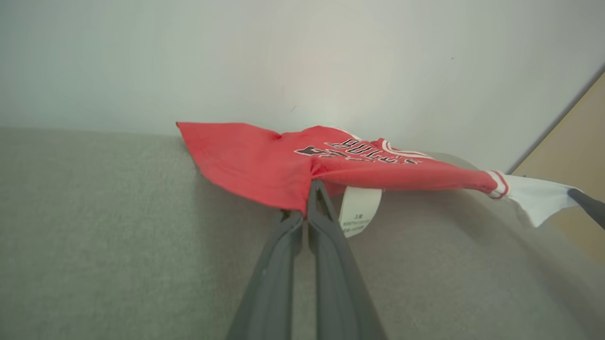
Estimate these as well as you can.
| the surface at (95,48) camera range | 12.3 in |
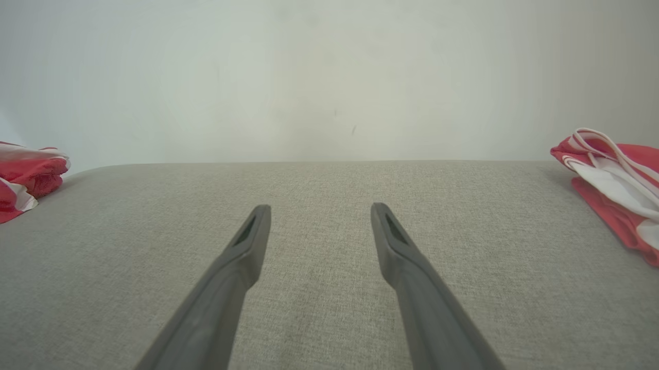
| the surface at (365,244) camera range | 7.3 in |
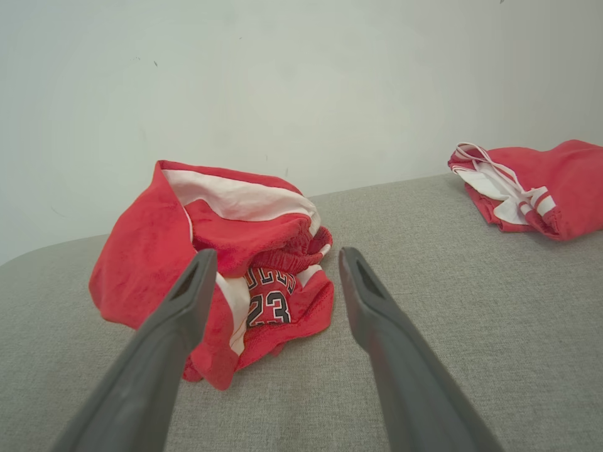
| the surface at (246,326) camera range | 8.5 in |
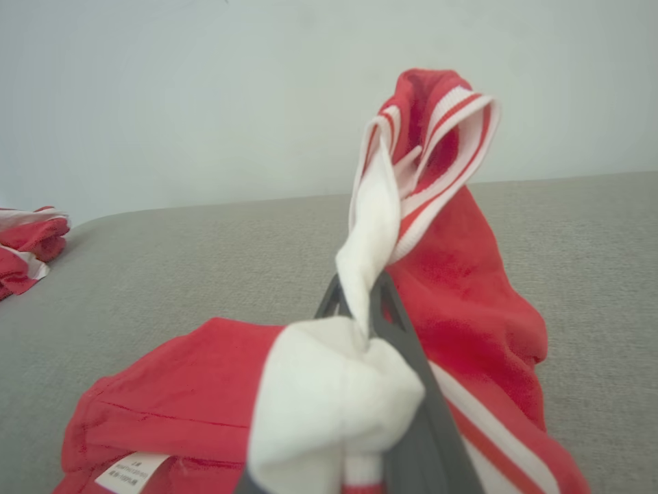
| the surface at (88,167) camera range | 32.2 in |
